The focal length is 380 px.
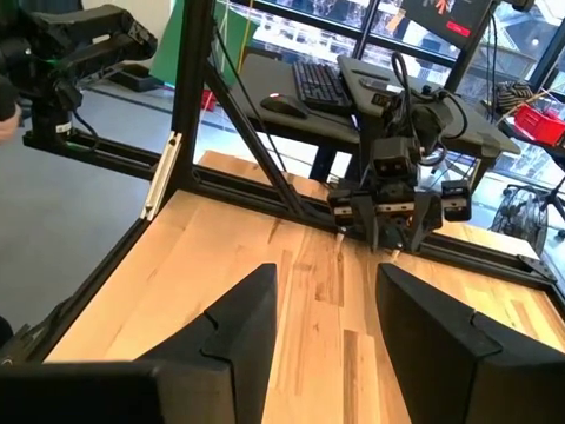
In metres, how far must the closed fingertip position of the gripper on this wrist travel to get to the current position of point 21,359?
0.392

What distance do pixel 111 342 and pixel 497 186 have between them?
139.04 inches

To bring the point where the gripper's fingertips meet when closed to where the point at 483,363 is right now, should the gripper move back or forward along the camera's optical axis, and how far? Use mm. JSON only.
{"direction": "back", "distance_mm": 53}

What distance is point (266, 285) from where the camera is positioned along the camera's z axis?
0.089 m

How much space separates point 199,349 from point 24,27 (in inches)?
25.74

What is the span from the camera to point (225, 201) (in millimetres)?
700

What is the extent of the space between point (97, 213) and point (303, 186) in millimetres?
1380

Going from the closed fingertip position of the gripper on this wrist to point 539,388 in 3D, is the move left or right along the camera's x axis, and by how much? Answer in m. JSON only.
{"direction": "right", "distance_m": 0.017}

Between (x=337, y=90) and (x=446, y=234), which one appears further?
(x=337, y=90)

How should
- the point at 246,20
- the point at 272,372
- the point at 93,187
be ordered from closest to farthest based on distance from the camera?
the point at 272,372
the point at 93,187
the point at 246,20

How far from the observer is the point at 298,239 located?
0.660 meters

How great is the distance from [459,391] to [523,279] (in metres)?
0.777

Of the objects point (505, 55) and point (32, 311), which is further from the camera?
point (505, 55)

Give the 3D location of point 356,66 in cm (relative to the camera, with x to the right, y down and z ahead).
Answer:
(25.8, -50.8, 132.2)

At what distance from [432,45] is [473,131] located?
266.4cm

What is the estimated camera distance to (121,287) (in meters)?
0.483

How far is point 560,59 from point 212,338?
437.6 centimetres

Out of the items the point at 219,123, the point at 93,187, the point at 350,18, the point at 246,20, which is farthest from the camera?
the point at 350,18

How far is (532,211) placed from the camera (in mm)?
2183

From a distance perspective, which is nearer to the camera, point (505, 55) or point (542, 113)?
point (542, 113)

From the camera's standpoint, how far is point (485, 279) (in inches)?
27.30

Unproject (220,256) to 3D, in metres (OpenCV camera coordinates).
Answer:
(-0.093, 0.067, 0.577)

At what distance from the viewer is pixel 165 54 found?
3249 mm

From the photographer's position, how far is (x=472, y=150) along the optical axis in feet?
3.215

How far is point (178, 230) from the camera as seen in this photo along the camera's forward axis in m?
0.603

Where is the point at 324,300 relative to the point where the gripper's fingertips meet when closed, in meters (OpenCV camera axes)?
(0.047, 0.110, 0.443)

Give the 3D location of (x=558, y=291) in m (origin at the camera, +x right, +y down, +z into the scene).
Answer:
(0.519, 0.150, 0.692)
